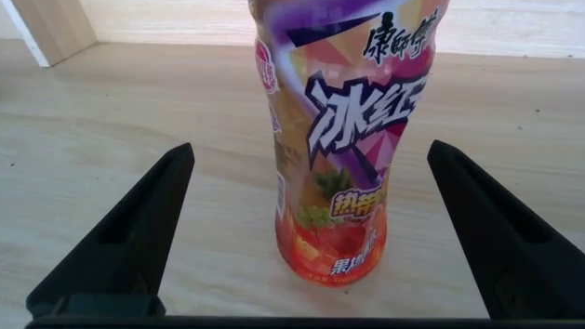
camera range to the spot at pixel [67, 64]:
427 mm
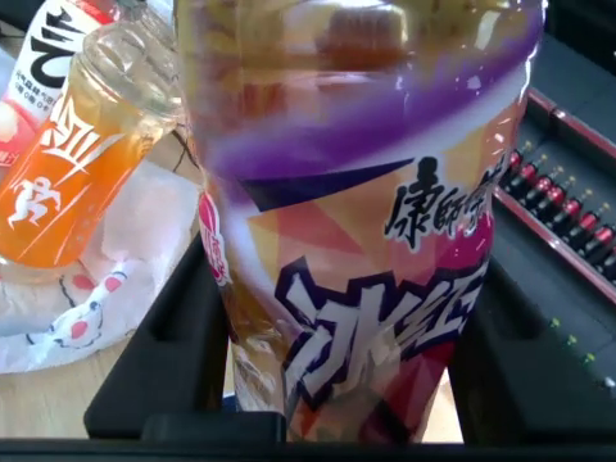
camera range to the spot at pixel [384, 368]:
82 mm
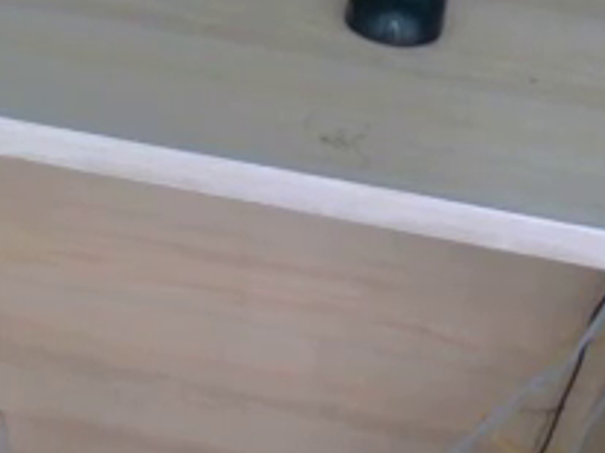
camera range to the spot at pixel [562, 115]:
449 mm
